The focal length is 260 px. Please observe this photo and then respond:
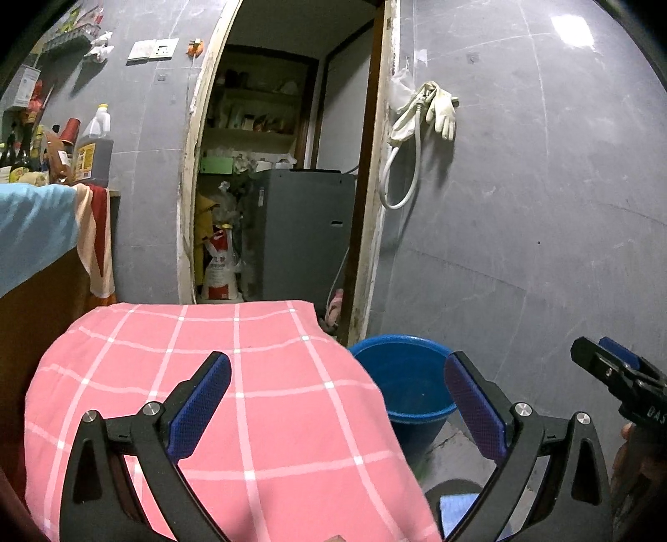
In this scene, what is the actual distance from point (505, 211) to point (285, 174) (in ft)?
3.092

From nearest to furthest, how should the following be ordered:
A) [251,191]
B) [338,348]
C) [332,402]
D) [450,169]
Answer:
[332,402]
[338,348]
[450,169]
[251,191]

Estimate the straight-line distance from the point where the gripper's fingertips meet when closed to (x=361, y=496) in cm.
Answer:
16.1

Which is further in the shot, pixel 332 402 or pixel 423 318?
pixel 423 318

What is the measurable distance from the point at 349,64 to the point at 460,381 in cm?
200.6

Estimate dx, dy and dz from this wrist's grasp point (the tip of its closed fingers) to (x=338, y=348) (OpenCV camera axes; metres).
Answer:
(0.005, 0.066, 0.248)

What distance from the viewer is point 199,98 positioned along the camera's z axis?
1.861ft

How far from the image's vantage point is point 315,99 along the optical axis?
5.711ft

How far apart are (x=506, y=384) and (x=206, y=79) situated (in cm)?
135.9

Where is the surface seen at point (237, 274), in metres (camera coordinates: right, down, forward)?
(-0.692, -0.045, 1.726)

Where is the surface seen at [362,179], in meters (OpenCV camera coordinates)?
(0.117, -0.436, 1.029)

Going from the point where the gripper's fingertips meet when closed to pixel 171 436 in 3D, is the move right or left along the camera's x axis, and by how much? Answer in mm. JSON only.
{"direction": "left", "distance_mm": 49}

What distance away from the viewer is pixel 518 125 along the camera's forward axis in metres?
0.516

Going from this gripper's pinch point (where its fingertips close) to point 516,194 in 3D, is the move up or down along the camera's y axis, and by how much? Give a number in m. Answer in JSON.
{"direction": "up", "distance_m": 0.290}

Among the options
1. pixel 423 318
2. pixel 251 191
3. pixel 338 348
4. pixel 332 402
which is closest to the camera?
pixel 332 402

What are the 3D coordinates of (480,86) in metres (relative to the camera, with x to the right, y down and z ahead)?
(0.507, -0.680, 0.585)

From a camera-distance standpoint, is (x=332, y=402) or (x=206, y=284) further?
(x=206, y=284)

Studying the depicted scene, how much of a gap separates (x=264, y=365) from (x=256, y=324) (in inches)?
4.98

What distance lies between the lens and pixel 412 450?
0.417 meters

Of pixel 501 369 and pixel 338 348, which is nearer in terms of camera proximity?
pixel 338 348

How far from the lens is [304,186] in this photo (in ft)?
3.921

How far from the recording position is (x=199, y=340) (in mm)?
353

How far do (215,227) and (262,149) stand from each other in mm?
768

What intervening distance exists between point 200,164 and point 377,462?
6.414 feet

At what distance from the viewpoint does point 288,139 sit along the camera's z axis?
1.898 metres

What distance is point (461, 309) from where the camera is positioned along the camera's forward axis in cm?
79.4

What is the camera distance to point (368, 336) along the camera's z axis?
3.905 feet
